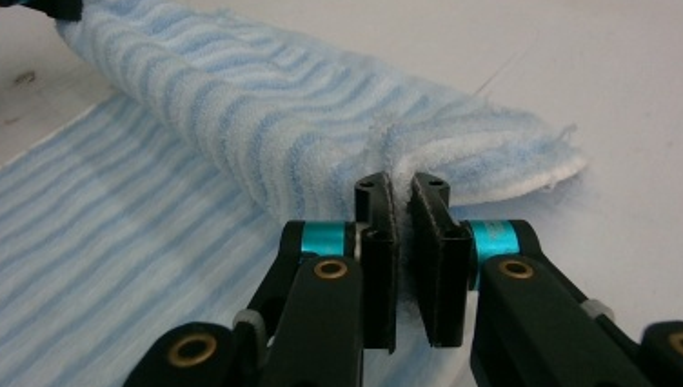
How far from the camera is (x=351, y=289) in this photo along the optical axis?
2.51 inches

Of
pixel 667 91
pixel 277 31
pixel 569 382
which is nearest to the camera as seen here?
pixel 569 382

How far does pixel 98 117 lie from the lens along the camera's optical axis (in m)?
0.25

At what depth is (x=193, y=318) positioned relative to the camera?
155mm

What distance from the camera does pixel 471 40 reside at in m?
0.23

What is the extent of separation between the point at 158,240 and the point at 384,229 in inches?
5.40

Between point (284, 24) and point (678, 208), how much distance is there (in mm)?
250

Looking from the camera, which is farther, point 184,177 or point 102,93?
point 102,93

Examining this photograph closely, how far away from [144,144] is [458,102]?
0.571 ft

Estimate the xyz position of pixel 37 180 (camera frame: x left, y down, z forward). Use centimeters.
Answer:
(17.0, -0.7, 22.6)

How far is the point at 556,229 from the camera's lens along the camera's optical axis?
5.81 inches

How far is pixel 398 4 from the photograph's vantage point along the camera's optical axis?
268mm

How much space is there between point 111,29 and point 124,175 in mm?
77

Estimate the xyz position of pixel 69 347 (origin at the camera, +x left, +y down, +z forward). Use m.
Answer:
(0.106, 0.061, 0.159)

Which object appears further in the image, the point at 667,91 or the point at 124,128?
the point at 124,128

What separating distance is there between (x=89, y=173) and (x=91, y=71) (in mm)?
111

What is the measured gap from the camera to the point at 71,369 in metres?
0.15

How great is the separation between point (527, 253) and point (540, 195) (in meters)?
0.09

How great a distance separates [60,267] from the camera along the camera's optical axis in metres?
0.18

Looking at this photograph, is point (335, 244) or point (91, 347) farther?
point (91, 347)

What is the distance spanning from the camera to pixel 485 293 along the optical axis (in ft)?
0.22

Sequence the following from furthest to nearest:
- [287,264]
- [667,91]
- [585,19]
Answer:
[585,19]
[667,91]
[287,264]

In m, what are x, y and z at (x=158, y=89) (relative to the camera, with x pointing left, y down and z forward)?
(0.089, -0.051, 0.196)
